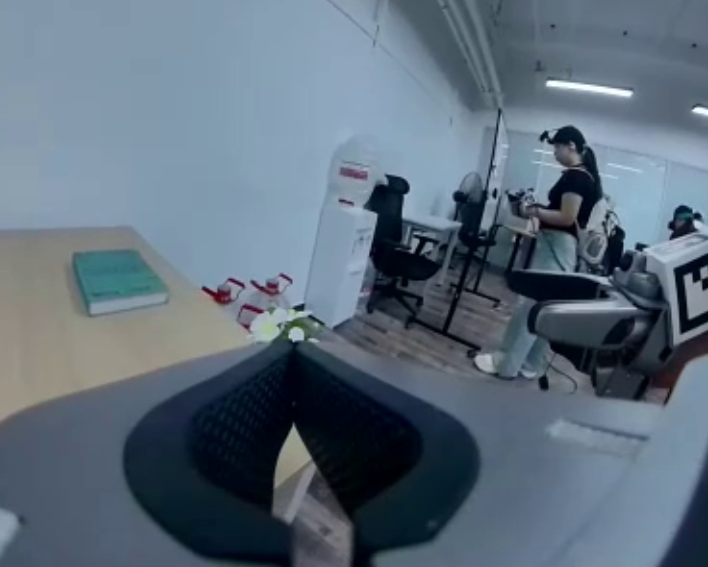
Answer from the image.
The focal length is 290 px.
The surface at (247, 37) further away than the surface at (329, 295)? No
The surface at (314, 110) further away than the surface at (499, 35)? No
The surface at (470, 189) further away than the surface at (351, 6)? Yes
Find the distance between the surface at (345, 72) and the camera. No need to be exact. Roughly 1.5 metres.
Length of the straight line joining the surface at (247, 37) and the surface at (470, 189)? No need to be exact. The distance is about 3.6 metres.
